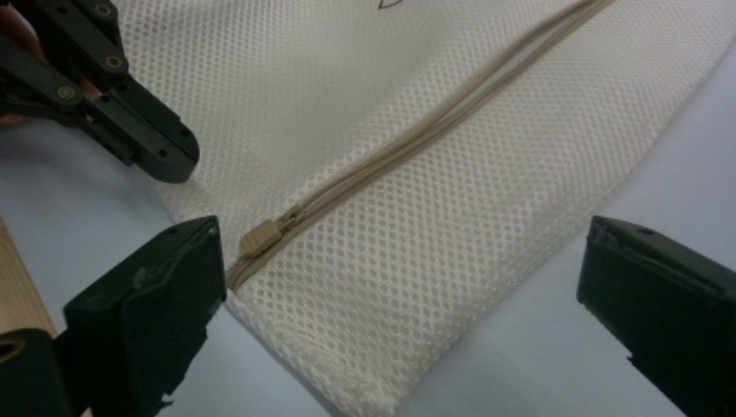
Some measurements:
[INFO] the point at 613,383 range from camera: 5 in.
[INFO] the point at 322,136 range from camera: 7 in.
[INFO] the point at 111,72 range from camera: 6 in.
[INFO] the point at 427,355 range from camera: 5 in.
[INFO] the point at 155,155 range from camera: 6 in.
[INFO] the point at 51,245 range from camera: 7 in.
